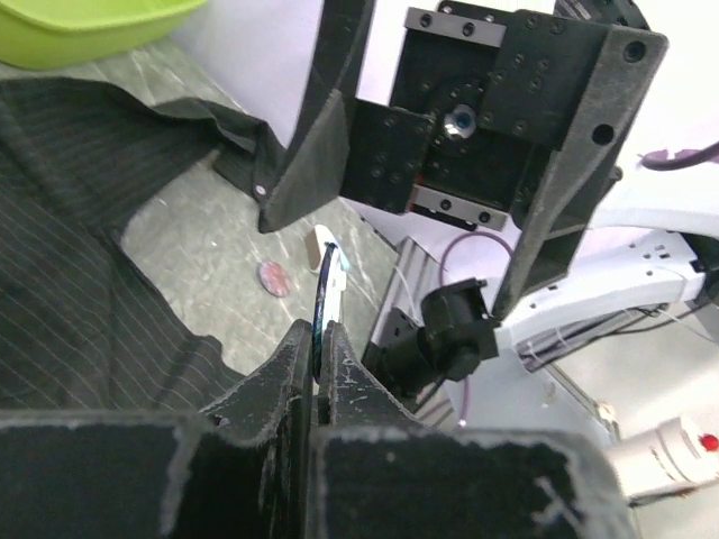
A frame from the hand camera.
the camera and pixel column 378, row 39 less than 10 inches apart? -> no
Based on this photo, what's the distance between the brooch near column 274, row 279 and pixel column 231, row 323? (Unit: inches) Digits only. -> 3.5
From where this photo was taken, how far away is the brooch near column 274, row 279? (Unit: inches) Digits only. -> 21.4
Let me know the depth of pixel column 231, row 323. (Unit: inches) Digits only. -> 18.5
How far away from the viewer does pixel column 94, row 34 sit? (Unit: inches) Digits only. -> 18.9
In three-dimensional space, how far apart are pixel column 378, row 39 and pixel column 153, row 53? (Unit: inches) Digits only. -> 12.0
